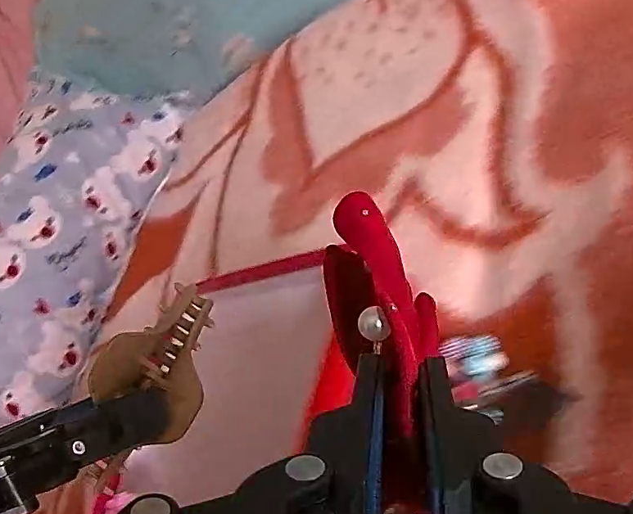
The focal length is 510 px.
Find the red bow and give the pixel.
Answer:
[377,250]

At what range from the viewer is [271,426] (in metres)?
0.30

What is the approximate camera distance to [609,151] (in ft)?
0.77

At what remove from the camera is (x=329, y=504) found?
74 millimetres

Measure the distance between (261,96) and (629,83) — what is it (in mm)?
390

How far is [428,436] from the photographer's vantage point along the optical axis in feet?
0.28

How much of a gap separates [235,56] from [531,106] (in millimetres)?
392

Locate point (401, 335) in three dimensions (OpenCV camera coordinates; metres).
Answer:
(0.018, 0.017, 0.105)

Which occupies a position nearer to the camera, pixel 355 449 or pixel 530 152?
pixel 355 449

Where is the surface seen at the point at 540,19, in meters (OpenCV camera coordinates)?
(0.155, -0.171, 0.307)

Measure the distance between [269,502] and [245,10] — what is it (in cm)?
54.5

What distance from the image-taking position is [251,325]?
0.38 metres

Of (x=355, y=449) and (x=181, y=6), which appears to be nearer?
(x=355, y=449)

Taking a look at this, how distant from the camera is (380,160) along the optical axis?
1.226ft

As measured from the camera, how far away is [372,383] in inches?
3.94

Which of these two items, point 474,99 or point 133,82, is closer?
point 474,99

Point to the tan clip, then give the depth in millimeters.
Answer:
(157,356), 215 millimeters

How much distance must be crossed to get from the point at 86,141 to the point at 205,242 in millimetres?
263

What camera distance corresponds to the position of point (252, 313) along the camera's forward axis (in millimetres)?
384
